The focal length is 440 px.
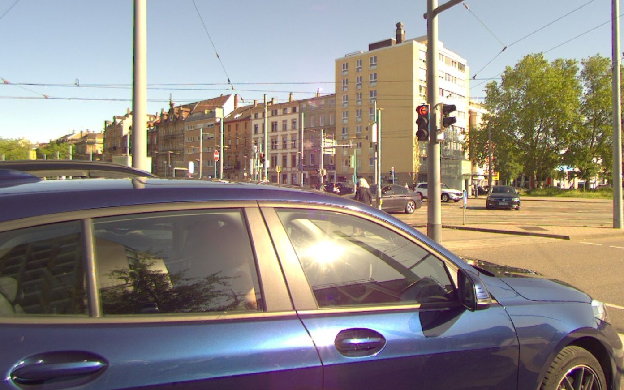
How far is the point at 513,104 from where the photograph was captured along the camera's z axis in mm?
64361

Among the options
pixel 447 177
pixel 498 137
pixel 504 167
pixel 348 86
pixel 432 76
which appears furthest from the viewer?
pixel 348 86

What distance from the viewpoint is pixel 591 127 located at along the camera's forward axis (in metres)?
61.7

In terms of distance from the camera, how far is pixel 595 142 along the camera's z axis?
2509 inches

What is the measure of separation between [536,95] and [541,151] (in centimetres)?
841

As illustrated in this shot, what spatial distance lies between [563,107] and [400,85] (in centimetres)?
2279

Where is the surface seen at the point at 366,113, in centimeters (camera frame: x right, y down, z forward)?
(913, -1310, 7277)

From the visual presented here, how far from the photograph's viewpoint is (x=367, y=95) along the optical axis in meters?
72.6

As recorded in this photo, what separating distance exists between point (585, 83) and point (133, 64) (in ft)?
247

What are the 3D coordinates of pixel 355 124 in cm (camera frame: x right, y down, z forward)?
(742, -1161, 7459)

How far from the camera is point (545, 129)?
65.0 metres

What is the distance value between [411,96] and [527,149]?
1937cm

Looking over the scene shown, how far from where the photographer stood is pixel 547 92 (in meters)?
55.8

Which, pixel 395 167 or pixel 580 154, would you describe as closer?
pixel 580 154

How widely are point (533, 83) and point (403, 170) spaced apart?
2139 centimetres

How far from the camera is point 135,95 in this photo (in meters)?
8.38

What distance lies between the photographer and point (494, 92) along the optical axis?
69384 mm

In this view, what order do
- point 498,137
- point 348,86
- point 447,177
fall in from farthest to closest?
point 348,86
point 498,137
point 447,177

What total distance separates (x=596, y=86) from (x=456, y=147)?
2209 cm

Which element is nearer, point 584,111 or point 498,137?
point 584,111

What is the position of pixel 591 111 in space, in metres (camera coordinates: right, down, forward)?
(41.97, -12.07, 64.94)

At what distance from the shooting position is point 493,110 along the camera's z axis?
68.0 m

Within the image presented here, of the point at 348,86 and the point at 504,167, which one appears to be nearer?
the point at 504,167
